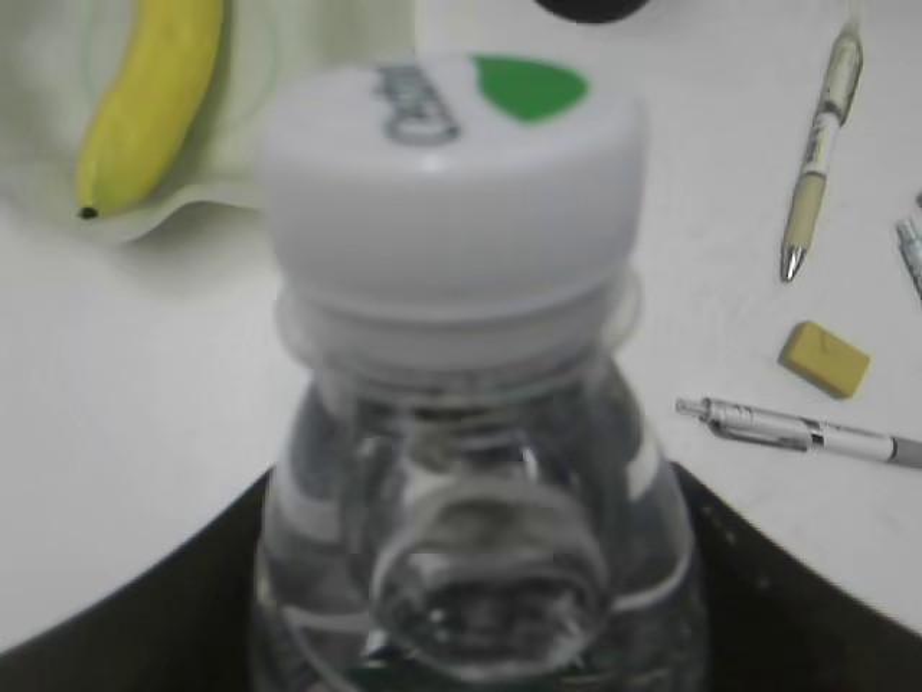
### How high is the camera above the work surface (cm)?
It's 30.8 cm up.

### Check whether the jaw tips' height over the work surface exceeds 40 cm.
no

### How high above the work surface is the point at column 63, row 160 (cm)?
Its height is 2.1 cm.

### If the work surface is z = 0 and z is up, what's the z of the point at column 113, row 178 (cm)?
Its height is 4.7 cm.

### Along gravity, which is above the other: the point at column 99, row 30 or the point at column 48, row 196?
The point at column 48, row 196 is higher.

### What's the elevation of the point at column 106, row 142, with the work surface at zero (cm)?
It's 5.0 cm up.

